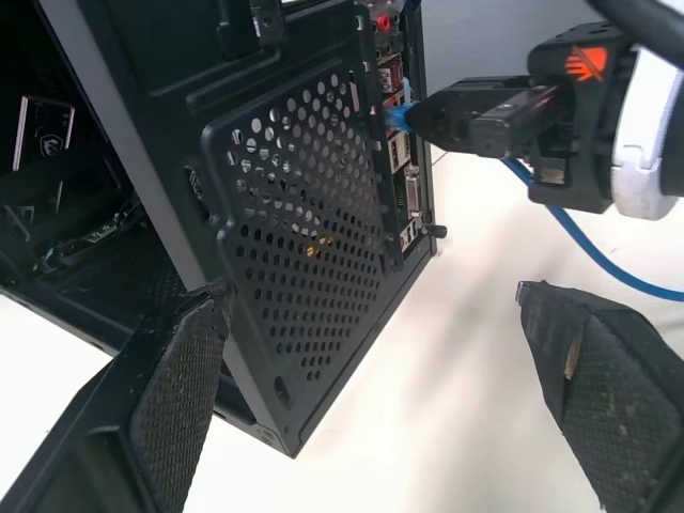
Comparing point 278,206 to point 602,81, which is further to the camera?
point 278,206

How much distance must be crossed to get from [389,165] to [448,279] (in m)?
0.114

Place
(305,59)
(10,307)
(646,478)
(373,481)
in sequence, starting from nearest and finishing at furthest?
(646,478)
(305,59)
(373,481)
(10,307)

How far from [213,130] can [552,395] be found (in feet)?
0.412

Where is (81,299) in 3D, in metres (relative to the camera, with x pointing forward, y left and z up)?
(0.367, 0.229, -0.036)

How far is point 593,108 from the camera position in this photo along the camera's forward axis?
136mm

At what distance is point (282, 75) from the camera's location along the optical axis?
6.47 inches

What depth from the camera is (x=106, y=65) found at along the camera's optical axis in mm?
111

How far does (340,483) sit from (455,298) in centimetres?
14.7

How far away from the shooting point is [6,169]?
396 mm

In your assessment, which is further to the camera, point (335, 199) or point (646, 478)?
point (335, 199)

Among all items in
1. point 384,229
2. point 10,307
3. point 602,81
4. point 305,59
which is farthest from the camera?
point 10,307

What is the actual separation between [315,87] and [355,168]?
0.049 meters

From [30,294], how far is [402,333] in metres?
0.347

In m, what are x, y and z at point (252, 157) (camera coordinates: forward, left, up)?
(0.159, 0.034, 0.038)

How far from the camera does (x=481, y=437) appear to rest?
0.696 feet

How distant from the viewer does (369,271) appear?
0.251 meters

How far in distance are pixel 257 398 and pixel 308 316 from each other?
44mm

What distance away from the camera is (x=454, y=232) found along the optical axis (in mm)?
361

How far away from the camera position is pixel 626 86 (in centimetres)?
13.0

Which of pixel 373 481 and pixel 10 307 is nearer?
pixel 373 481

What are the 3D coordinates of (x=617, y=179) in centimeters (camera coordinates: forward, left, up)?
(13.6, -9.0, 2.6)

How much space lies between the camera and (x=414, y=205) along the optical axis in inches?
11.37
